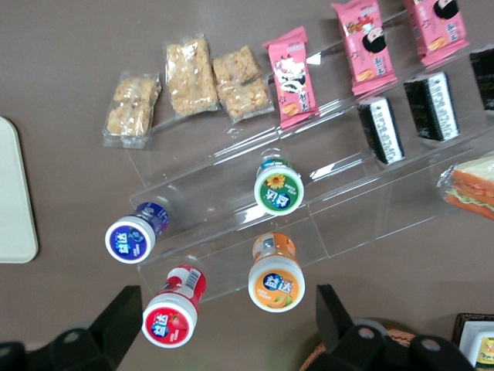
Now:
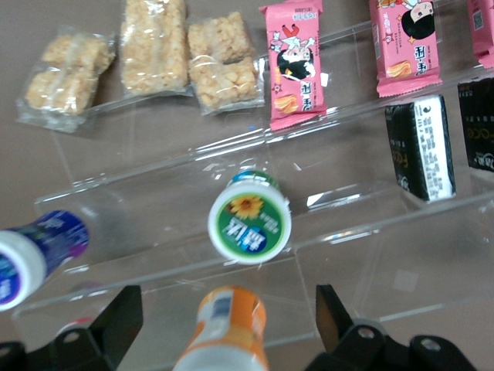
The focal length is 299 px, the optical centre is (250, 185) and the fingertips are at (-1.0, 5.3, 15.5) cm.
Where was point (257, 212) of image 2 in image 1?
[282, 184]
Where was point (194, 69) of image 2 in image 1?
[222, 92]
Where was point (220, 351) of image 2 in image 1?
[274, 258]
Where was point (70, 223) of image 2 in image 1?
[157, 209]
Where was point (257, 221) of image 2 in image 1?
[283, 189]
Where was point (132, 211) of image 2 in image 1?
[195, 196]
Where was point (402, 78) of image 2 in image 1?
[368, 80]
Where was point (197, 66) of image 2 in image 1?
[224, 90]
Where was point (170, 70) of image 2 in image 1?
[207, 96]
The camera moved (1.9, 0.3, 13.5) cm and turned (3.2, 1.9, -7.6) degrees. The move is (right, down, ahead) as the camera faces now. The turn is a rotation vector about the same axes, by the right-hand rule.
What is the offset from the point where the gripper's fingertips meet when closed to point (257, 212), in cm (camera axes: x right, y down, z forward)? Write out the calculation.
In image 1: (282, 184)
Lens distortion: small
With the camera's turn undone = (282, 184) rotated by (-3.2, -1.9, 7.6) degrees = (271, 204)
Parallax in x = 271 - 257 = 14 px
Pixels from centre = 271 - 250 = 21 px
Depth = (focal length * move right - pixels from centre * move ahead) / parallax = (299 * 1.9 - 21 * 13.5) / 14 = (568.1 - 283.5) / 14 = 284.6 / 14 = 20.3 cm
Right of the camera = (x - centre x) * depth / focal length = (257 - 250) * 20.3 / 299 = 0.5 cm
Down from the camera = (y - centre y) * depth / focal length = (212 - 185) * 20.3 / 299 = 1.8 cm
Offset = (right, down, depth) - fingertips = (0.5, 1.8, 20.3) - (-1.0, 5.3, 15.5) = (1.5, -3.5, 4.8) cm
Between the fingers? no
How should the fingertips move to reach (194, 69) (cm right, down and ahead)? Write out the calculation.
In image 1: (222, 92)
Lens distortion: small
With the camera's turn undone = (222, 92) rotated by (-3.2, -1.9, 7.6) degrees = (224, 106)
Parallax in y = 106 - 69 = 37 px
Pixels from centre = 106 - 185 = -79 px
Depth = (focal length * move down - pixels from centre * move ahead) / parallax = (299 * 0.3 - (-79) * 13.5) / 37 = (89.7 - (-1066.5)) / 37 = 1156.2 / 37 = 31.2 cm
Right of the camera ≈ -5.9 cm
Down from the camera ≈ -12.3 cm
Offset = (right, down, depth) - fingertips = (-5.9, -12.3, 31.2) - (-1.0, 5.3, 15.5) = (-4.9, -17.6, 15.7) cm
Between the fingers? no
